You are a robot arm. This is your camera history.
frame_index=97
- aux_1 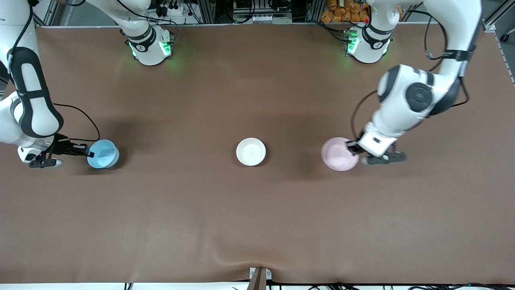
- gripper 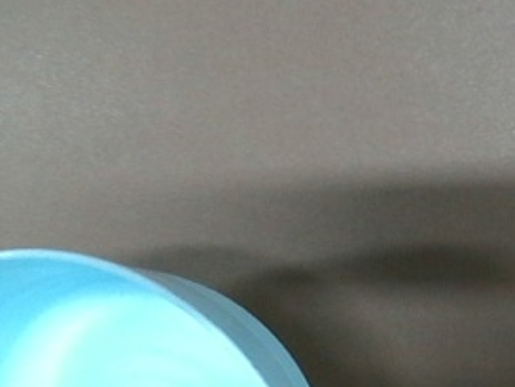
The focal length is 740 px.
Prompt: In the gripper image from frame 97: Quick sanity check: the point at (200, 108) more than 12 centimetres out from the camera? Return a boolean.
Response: True

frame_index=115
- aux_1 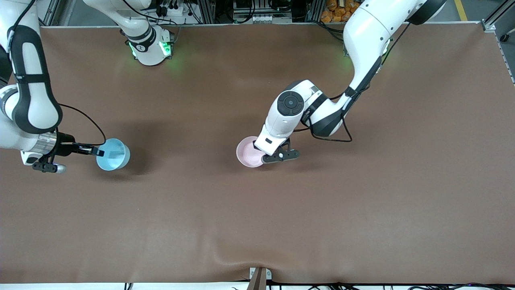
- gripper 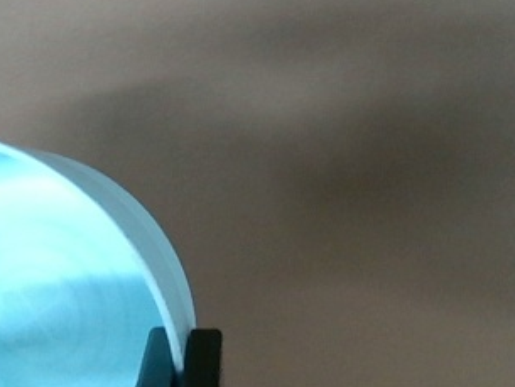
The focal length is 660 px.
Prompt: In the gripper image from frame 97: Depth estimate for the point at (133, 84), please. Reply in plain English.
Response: The point at (133, 84) sits about 22.5 centimetres away.

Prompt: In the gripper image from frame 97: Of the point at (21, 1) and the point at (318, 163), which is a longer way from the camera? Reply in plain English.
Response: Farther: the point at (21, 1)

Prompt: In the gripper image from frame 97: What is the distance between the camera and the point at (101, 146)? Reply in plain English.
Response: 23.2 centimetres, roughly.

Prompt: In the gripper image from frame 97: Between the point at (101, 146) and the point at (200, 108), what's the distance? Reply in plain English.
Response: Estimated: 3.5 centimetres.

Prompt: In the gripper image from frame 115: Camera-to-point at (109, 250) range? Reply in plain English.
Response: It's about 19.0 centimetres away.

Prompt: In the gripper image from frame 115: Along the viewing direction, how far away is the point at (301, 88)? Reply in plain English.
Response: 27.0 centimetres.

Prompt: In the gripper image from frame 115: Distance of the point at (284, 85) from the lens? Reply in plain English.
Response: Approximately 27.1 centimetres.

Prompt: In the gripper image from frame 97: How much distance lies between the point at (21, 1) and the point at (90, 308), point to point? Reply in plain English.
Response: Estimated: 10.4 centimetres.

